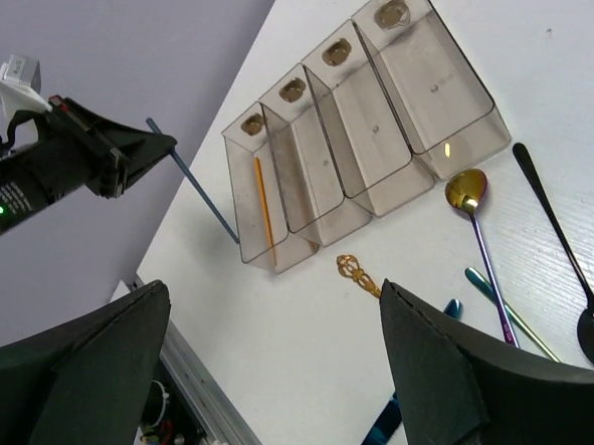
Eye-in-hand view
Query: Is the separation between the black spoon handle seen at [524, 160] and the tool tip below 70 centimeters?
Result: Yes
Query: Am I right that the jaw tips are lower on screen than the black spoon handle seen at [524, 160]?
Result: Yes
